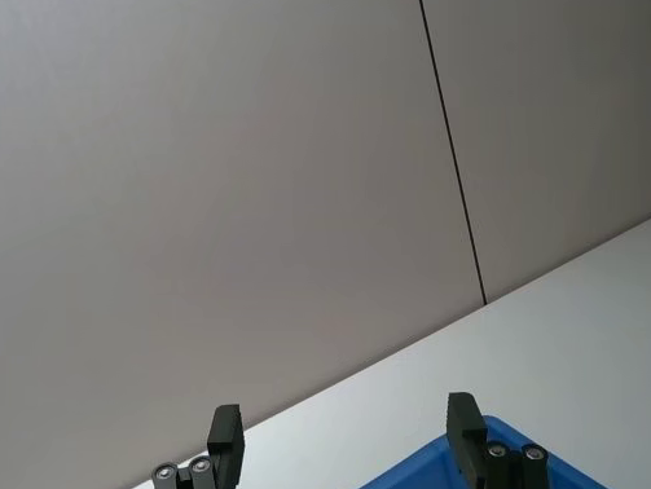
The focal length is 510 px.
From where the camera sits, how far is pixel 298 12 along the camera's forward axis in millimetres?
530

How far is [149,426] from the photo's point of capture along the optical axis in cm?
53.3

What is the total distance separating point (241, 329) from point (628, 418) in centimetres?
37.8

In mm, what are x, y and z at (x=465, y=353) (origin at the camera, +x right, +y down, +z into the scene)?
(161, 126, 592)

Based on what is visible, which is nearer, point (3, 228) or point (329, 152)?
point (3, 228)

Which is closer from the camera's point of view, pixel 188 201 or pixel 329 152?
pixel 188 201

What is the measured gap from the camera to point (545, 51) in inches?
25.95

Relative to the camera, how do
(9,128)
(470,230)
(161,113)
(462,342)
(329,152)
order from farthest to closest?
(470,230)
(462,342)
(329,152)
(161,113)
(9,128)

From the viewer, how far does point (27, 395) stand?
18.89 inches

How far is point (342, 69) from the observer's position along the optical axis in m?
0.559

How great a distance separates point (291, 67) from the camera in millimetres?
537

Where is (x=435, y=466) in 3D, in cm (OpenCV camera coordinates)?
(8.0, 16.2, 37.1)

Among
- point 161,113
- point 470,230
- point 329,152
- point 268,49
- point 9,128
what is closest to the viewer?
point 9,128

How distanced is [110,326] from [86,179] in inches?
5.77

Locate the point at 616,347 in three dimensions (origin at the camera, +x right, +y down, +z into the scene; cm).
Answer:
(30.6, 10.8, 53.7)

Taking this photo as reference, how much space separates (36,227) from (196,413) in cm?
25.2

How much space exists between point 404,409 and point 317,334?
0.435 ft

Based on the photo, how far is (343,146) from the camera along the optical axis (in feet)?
1.885

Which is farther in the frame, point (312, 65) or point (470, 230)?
point (470, 230)

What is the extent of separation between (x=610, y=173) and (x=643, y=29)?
0.204 m

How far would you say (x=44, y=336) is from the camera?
0.479 m

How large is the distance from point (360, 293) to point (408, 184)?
0.143 meters

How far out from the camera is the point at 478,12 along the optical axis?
24.07 inches
